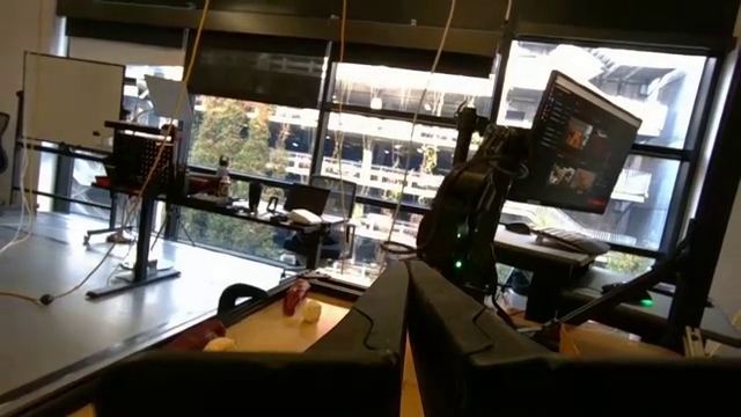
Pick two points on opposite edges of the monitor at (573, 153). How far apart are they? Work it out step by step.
Actual size: about 34.7 cm
Edges: (552, 205), (598, 93)
Size in pixels = sqrt((598 - 552)^2 + (205 - 93)^2) = 121 px
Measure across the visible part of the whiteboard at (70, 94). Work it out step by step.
Actual size: about 76.8 cm
Edges: (64, 143), (76, 59)
Size in pixels = sqrt((76 - 64)^2 + (143 - 59)^2) = 85 px
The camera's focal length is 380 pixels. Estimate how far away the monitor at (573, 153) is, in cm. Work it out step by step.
Depth = focal length * actual size / size in pixels = 380 * 34.7 / 121 = 109.0 cm
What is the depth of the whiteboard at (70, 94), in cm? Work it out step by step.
Depth = focal length * actual size / size in pixels = 380 * 76.8 / 85 = 343.3 cm
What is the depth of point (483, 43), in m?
3.101
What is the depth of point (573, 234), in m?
1.282
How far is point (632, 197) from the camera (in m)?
3.029
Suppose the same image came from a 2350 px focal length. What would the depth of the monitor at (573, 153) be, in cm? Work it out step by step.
Depth = focal length * actual size / size in pixels = 2350 * 34.7 / 121 = 673.9 cm
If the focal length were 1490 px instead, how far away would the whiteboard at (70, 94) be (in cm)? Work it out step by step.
Depth = focal length * actual size / size in pixels = 1490 * 76.8 / 85 = 1346.3 cm
